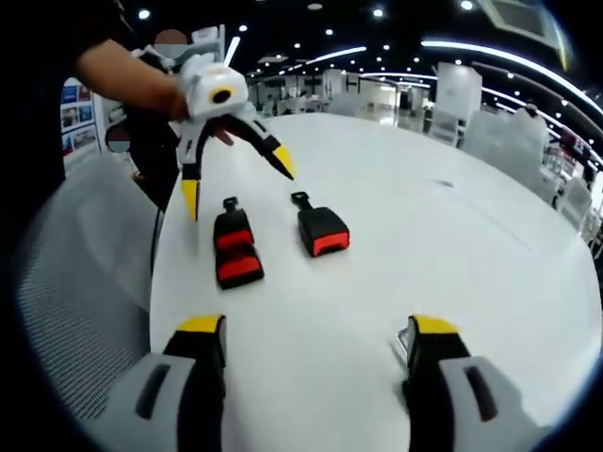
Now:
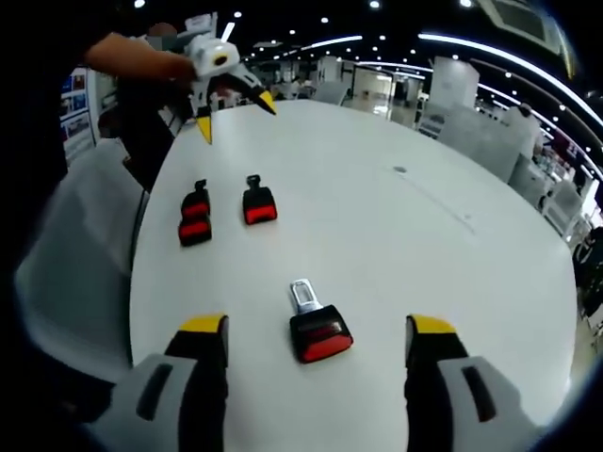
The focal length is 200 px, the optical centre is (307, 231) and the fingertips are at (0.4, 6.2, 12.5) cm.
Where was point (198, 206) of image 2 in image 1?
[239, 232]
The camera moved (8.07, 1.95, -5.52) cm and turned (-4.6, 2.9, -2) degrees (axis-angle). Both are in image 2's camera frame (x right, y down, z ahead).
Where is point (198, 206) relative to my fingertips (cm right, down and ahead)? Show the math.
Match in image 1: (239, 232)
Lens distortion: too large to triangulate
Depth by eye ≈ 28.2 cm
Right of the camera ≈ -17.4 cm
Down from the camera ≈ -4.0 cm
Offset = (right, down, depth) − fingertips = (-17.4, -4.0, 28.2) − (0.4, 6.2, 12.5) = (-17.8, -10.2, 15.7) cm
Between the fingers? no
